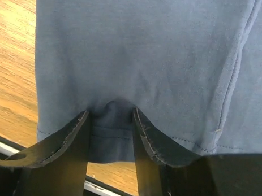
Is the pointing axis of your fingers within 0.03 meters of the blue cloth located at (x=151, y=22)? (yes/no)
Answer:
no
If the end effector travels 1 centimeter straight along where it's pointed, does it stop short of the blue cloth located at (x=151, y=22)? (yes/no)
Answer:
yes
